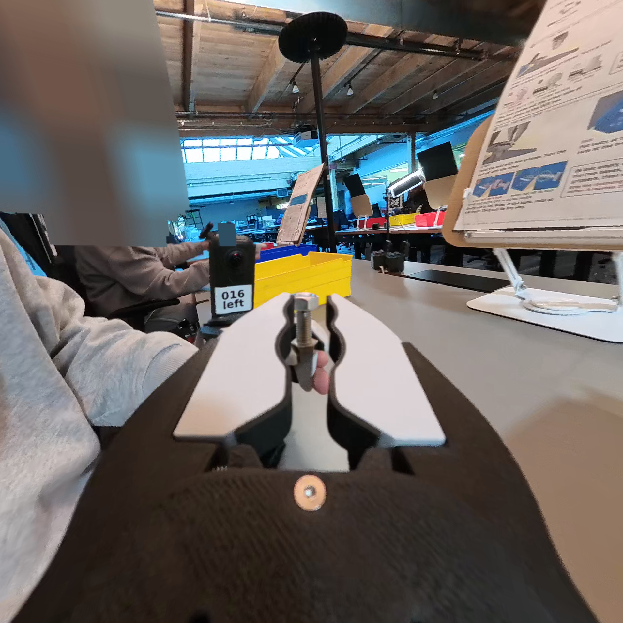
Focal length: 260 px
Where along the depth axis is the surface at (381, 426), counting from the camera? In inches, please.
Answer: 2.6
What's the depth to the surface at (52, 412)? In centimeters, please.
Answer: 23.9
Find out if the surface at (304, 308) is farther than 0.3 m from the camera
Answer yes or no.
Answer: no
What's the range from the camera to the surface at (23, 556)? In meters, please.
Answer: 0.170
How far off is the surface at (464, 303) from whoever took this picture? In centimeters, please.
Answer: 53.8
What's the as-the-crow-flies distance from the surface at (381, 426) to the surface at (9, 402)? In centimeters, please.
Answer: 30.7
